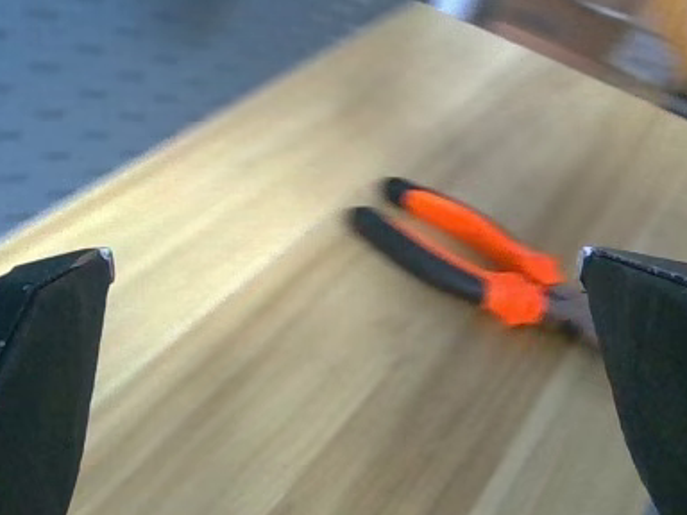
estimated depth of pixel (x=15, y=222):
32.3 cm
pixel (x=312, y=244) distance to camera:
36.0 cm
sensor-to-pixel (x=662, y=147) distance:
49.2 cm
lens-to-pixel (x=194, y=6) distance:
35.1 cm
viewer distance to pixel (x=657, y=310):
9.0 cm
